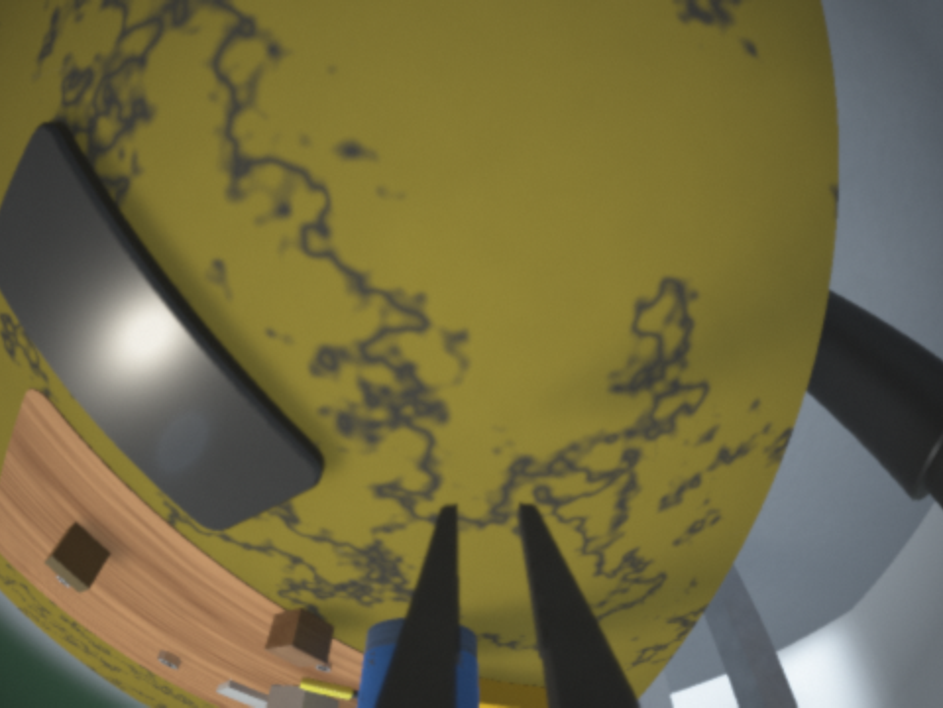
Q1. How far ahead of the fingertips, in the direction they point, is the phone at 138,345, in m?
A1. 0.020 m

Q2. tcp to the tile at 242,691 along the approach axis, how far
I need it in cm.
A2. 3.1 cm

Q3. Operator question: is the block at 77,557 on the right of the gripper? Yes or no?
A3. no

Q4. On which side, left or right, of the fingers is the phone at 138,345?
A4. left

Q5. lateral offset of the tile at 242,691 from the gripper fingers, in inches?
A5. left 7.5 in

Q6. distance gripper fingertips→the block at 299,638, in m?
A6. 0.142 m

